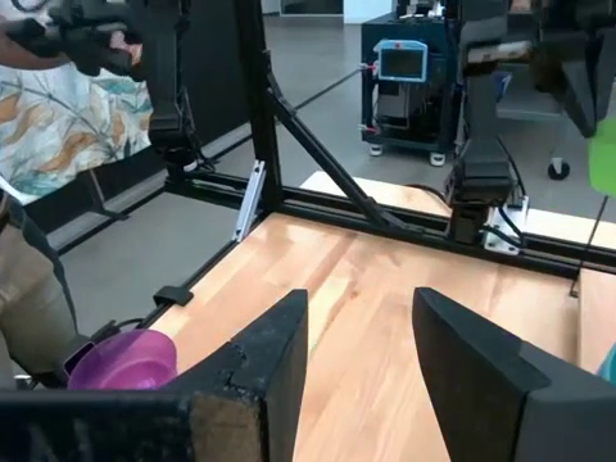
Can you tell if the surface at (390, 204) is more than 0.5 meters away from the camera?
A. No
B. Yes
B. Yes
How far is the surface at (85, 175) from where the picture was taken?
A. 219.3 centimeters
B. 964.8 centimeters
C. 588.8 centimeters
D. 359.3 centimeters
A. 219.3 centimeters
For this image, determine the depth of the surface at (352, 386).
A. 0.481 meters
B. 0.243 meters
A. 0.481 meters
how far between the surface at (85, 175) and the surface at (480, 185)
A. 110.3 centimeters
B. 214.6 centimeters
B. 214.6 centimeters
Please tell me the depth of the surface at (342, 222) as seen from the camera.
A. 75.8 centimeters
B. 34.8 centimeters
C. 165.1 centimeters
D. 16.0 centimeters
A. 75.8 centimeters
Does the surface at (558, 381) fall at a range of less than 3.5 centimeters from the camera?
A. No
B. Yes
A. No
